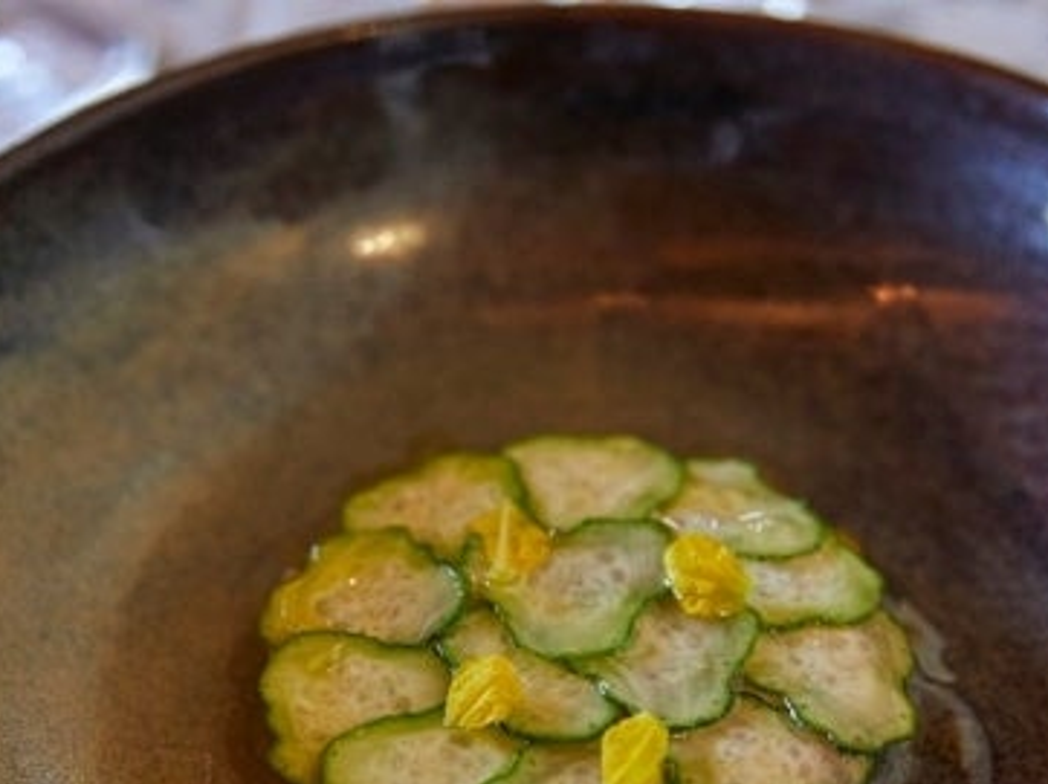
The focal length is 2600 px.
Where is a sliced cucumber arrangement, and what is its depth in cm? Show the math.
Position in the image: (586, 666)
Edge pixels: (267, 655), (904, 684)
Size in the image = sqrt((904 - 267)^2 + (684 - 655)^2) = 638 px
True size: about 9.1 cm
Distance from the camera = focal length * true size / size in the image = 2600 * 9.1 / 638 = 37.1 cm
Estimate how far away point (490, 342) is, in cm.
42.4
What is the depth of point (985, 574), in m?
0.39
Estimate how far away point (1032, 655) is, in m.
0.38
